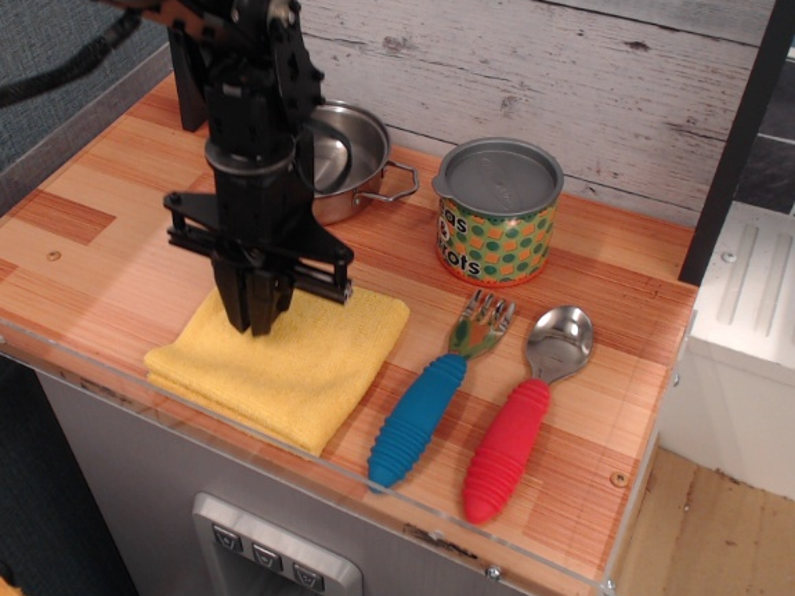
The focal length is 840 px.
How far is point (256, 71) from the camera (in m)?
0.357
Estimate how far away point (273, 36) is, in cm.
32.3
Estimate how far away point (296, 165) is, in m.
0.396
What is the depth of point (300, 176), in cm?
40.4
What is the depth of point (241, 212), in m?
0.390
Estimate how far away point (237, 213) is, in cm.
39.2
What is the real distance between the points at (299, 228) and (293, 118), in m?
0.063
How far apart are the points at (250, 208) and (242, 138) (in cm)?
3.6
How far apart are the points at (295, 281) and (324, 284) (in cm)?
1.7
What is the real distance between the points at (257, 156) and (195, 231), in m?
0.081
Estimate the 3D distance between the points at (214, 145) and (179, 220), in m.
0.070
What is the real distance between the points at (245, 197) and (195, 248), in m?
0.063
